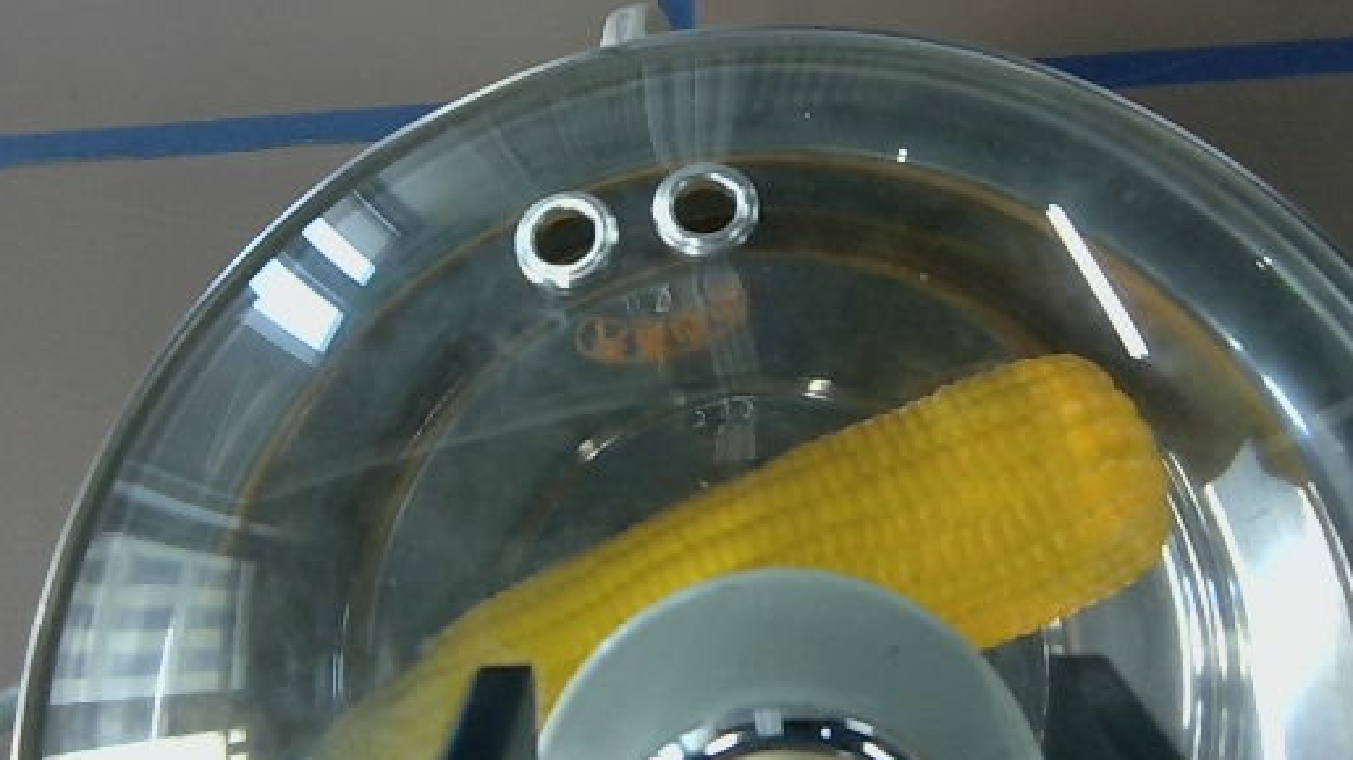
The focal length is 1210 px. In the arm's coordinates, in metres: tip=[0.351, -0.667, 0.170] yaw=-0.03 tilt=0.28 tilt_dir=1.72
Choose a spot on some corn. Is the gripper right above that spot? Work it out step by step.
Corn: at (1000, 501)
Going straight down, the gripper lands at: (787, 714)
Offset right in the image ≈ 0.041 m
Offset up in the image ≈ 0.026 m
Image right, in the arm's axes = (cos(yaw), sin(yaw)) = (cos(-0.03), sin(-0.03)) = (1.000, -0.030)
Image up, in the arm's axes = (-sin(yaw), cos(yaw)) = (0.030, 1.000)
Move = offset right × image right + offset up × image up = 0.041 × (1.000, -0.030) + 0.026 × (0.030, 1.000) = (0.042, 0.025) m
New position = tip + move = (0.351, -0.667) + (0.042, 0.025) = (0.393, -0.642) m
Length of the move = √(0.042² + 0.025²) = 0.049 m
Lined up (within 0.02 m)? 0.049 ≥ 0.02, so no
